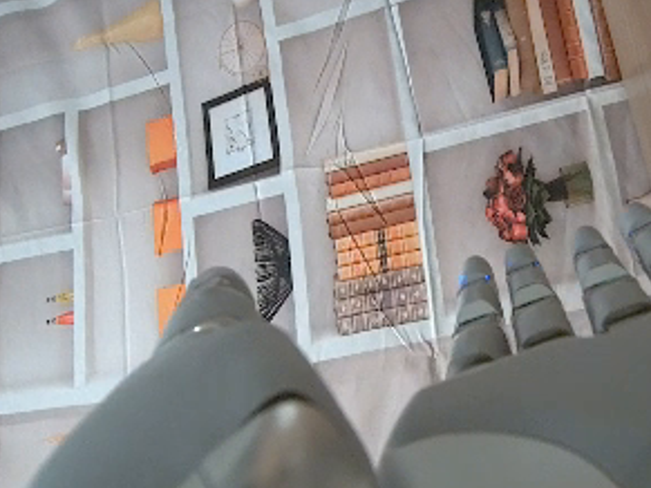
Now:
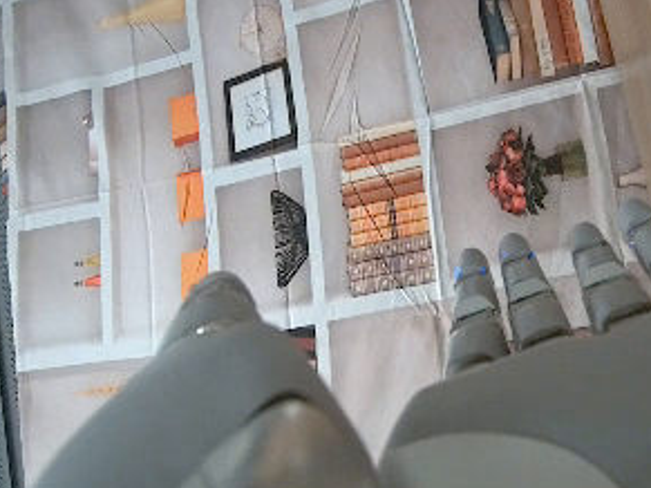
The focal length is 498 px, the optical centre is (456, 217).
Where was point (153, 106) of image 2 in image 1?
[128, 130]
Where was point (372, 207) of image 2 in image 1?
[360, 237]
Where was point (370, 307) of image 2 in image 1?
[359, 347]
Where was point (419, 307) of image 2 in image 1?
[412, 347]
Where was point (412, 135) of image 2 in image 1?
[404, 158]
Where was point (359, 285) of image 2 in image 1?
[346, 323]
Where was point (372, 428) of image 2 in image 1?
hidden
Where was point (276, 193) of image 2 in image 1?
[257, 222]
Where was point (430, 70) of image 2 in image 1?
[422, 88]
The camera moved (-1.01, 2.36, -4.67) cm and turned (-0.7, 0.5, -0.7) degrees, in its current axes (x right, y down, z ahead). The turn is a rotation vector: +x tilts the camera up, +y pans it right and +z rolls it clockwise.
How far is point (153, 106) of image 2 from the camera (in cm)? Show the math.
Match in image 1: (128, 130)
Lens distortion: small, but non-square pixels can throw off triangulation
Depth ~ 68.9 cm
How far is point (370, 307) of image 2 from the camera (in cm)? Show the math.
Match in image 1: (359, 347)
Lens distortion: small, but non-square pixels can throw off triangulation
Depth ~ 59.6 cm
